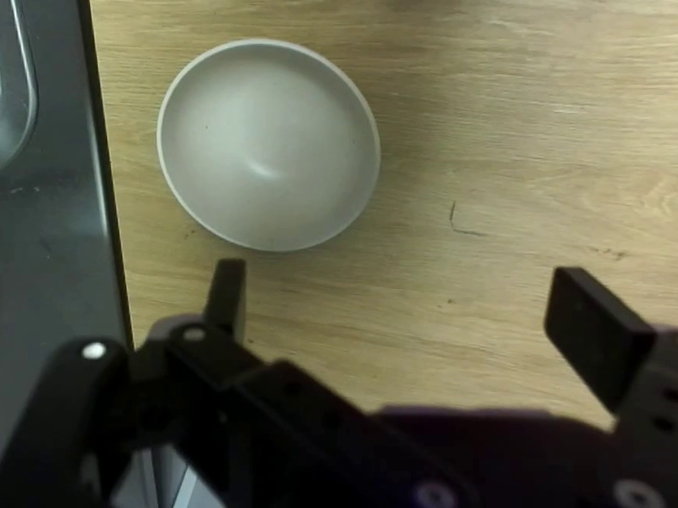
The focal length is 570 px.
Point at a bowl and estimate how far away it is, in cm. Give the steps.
Location: (269, 144)
Opposite edges: (268, 39), (268, 251)
Size in pixels = 251 - 39 = 212 px
Actual size ~ 14.2 cm
Depth = focal length * actual size / size in pixels = 570 * 14.2 / 212 = 38.2 cm
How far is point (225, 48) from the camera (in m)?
0.34
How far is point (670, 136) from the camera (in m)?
0.38
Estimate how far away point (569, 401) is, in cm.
51.6
